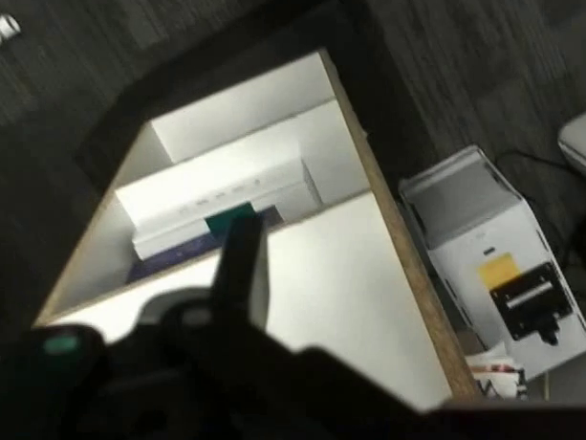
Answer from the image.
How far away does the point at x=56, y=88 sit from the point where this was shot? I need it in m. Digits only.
1.233
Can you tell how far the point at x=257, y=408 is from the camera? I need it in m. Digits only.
0.093
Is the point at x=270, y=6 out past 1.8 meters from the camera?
No.
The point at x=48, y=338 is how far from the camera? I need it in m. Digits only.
0.106
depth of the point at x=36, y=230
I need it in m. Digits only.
1.332
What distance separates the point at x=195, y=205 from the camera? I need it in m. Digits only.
0.762
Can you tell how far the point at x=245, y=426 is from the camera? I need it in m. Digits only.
0.098
